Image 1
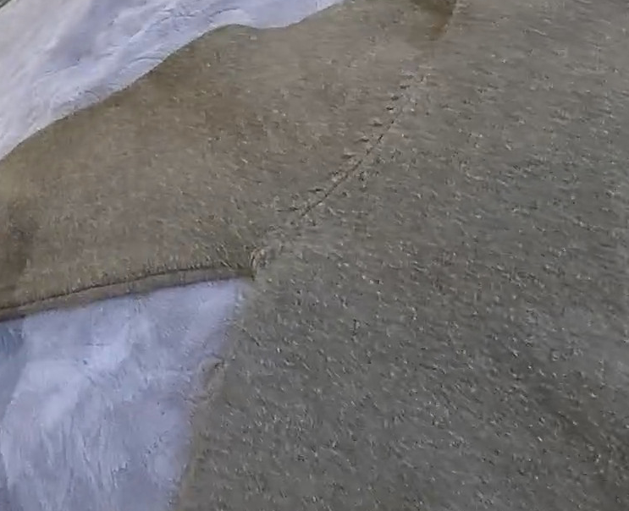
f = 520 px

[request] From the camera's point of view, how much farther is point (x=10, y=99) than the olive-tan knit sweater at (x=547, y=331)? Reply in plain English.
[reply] My estimate is 0.298 m.
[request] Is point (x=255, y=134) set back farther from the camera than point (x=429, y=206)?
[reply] Yes.
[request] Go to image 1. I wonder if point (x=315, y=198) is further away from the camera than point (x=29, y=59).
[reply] No.
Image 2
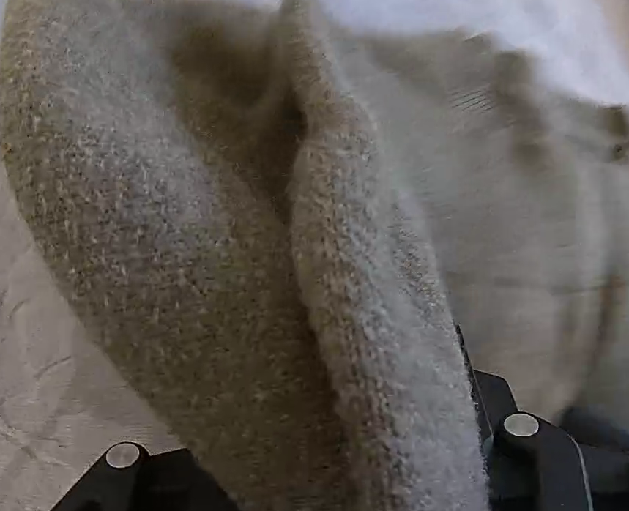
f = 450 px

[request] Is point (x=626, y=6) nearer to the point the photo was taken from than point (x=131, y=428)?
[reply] No.
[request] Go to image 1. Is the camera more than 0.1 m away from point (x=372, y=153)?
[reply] Yes.
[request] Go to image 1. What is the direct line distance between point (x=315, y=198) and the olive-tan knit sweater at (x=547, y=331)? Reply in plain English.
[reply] Around 0.109 m, point to point.
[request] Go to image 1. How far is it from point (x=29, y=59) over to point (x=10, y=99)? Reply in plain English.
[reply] Looks like 0.063 m.
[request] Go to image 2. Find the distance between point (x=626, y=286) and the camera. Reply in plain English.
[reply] Close to 0.201 m.
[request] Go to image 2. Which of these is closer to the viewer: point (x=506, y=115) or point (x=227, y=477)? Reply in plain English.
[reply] The nearer one is point (x=227, y=477).
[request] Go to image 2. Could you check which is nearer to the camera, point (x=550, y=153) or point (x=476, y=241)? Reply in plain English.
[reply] Closer: point (x=476, y=241)
